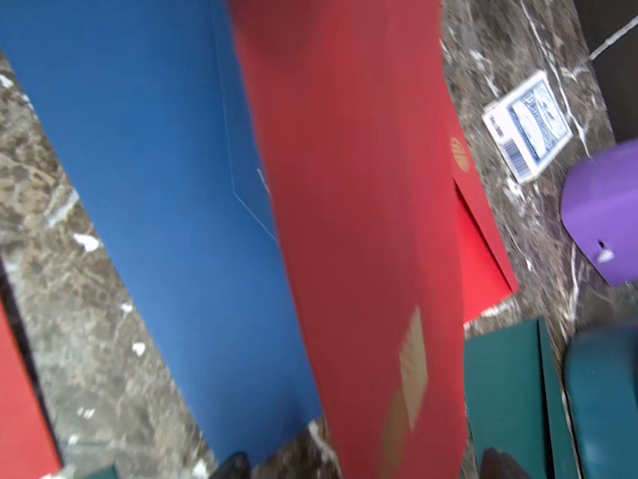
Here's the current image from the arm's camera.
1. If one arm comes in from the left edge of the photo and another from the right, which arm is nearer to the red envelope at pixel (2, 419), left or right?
left
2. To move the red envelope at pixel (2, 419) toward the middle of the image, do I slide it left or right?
right
